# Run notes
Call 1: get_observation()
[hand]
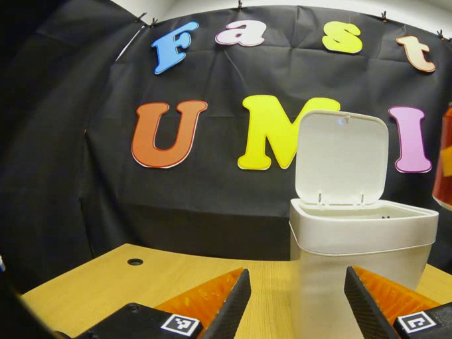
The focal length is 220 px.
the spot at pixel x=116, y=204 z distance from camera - 68.8 cm
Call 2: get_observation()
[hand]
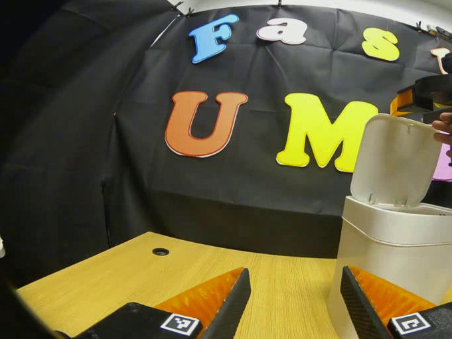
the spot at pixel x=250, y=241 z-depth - 62.5 cm
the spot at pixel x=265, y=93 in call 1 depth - 67.6 cm
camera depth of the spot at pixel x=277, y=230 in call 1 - 58.8 cm
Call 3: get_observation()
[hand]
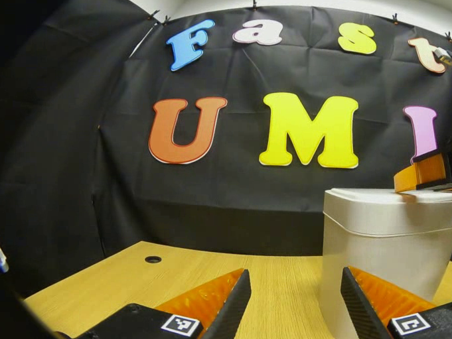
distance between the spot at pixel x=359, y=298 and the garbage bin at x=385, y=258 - 12.1 cm
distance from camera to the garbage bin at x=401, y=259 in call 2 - 14.5 cm
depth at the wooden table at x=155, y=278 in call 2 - 39.7 cm
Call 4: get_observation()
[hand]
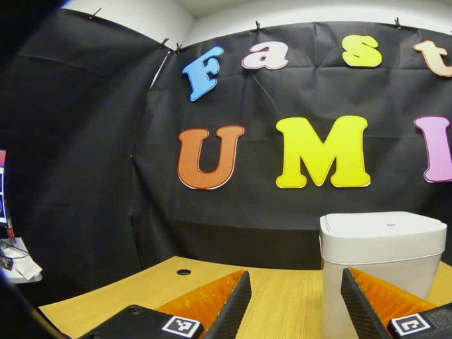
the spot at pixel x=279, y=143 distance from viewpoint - 72.3 cm
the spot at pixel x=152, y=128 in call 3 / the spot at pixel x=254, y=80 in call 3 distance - 40.7 cm
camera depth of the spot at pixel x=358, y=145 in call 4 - 59.4 cm
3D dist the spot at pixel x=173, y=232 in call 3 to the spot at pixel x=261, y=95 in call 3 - 59.2 cm
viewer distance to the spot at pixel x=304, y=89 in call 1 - 64.9 cm
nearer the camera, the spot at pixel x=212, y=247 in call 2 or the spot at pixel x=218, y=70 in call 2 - the spot at pixel x=212, y=247 in call 2
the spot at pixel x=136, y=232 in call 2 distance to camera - 71.2 cm
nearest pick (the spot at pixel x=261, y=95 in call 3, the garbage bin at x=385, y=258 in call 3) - the garbage bin at x=385, y=258 in call 3
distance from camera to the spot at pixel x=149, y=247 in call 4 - 80.7 cm
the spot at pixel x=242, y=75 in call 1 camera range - 70.5 cm
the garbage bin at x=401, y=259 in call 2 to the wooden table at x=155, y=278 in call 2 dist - 45.8 cm
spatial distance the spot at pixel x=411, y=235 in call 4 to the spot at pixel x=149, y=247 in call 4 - 89.0 cm
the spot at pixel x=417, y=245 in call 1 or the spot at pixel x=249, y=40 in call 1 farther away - the spot at pixel x=249, y=40 in call 1
